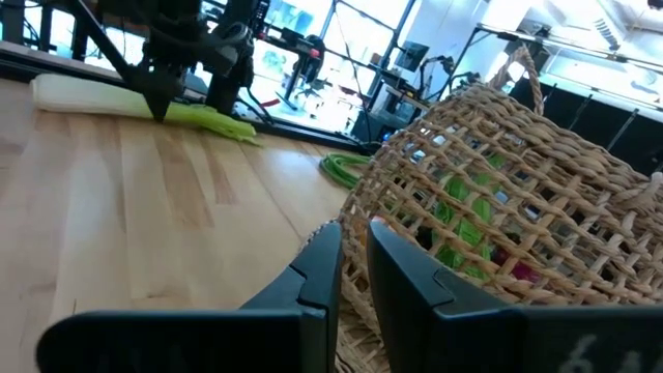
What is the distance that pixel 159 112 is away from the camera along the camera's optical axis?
0.474 metres

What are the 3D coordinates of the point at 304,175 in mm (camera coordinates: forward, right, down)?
(595, -48, -21)

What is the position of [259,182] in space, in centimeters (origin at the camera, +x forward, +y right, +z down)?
(50.3, -10.6, -0.7)

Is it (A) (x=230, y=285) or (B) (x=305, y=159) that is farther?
(B) (x=305, y=159)

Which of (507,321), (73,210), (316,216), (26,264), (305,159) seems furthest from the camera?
(305,159)

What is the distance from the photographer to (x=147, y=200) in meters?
0.363

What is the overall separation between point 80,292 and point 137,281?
38 mm

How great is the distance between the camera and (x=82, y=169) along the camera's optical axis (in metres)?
0.364

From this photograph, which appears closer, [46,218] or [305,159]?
[46,218]

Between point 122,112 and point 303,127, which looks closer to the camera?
point 122,112

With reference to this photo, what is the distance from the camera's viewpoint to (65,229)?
0.286 m

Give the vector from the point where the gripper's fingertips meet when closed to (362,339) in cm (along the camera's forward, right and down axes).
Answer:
(19.8, 1.7, 11.9)

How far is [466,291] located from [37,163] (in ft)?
1.421

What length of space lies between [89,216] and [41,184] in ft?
0.202

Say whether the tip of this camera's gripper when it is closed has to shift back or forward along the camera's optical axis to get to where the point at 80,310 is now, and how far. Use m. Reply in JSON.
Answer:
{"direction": "forward", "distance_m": 0.121}

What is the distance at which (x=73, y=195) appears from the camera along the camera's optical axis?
0.324m

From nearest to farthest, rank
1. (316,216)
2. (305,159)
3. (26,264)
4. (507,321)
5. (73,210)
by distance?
(507,321) → (26,264) → (73,210) → (316,216) → (305,159)

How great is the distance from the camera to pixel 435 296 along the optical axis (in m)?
0.063

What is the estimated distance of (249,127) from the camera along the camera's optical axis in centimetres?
61.1

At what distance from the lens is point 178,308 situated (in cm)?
25.8

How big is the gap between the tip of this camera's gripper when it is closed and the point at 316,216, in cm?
37.7

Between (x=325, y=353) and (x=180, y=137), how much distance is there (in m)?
0.531

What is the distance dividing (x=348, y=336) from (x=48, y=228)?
0.272 m

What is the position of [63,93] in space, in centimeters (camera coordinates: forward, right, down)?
(43.9, -35.0, -12.3)

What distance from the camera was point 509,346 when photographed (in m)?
0.038

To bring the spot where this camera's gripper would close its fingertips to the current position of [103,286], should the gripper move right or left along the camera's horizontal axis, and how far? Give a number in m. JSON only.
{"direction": "left", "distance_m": 0.183}
